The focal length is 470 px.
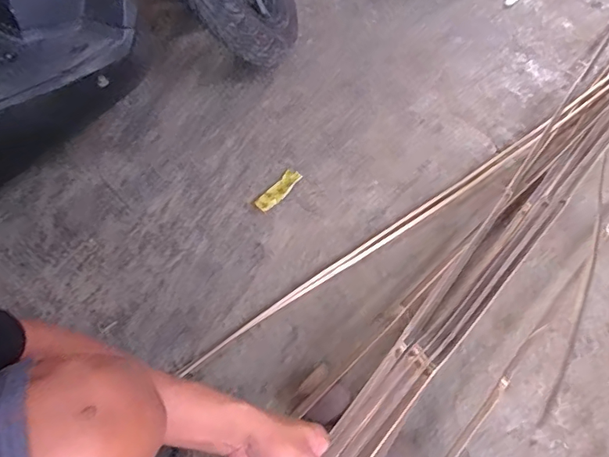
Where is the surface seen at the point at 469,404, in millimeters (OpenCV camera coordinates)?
(241, 256, 698)

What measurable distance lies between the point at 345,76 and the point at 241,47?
0.278m

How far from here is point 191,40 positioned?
42.94 inches

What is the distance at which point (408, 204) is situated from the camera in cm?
86.8

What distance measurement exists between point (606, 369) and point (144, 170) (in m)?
0.852

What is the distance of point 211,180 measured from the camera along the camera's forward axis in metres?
0.901

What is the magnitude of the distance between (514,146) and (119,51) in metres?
0.713

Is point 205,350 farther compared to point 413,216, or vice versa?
point 413,216

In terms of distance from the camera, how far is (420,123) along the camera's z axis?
964 millimetres

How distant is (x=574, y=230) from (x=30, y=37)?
36.43 inches

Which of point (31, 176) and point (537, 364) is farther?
point (31, 176)

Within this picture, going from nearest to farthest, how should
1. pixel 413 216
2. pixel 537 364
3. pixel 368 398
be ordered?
1. pixel 368 398
2. pixel 537 364
3. pixel 413 216

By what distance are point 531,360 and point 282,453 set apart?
422 mm

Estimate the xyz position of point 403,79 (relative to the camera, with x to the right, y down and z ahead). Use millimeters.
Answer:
(219, -329, 1024)

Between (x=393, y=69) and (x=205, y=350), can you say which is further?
(x=393, y=69)

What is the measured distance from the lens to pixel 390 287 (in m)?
0.789

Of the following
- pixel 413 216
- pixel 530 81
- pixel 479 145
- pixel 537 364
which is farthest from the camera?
pixel 530 81

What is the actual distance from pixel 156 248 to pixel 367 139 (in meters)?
0.448

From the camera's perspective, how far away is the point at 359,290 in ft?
2.589

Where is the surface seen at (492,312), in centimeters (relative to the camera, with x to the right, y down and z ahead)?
(30.3, 13.5, 76.0)

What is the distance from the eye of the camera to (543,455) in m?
0.661

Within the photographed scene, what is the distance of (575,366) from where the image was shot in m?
0.719

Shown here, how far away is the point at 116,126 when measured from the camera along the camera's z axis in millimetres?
959
